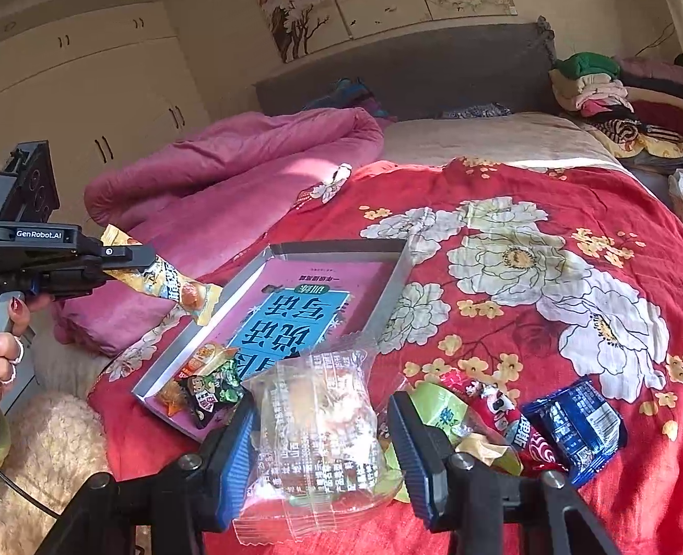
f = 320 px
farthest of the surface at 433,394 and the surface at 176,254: The surface at 176,254
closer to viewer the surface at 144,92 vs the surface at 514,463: The surface at 514,463
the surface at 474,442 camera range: 161 millimetres
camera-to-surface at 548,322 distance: 232 millimetres
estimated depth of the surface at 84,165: 1670 millimetres
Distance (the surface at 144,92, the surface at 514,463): 3093 millimetres
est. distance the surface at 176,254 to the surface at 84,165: 2118 millimetres
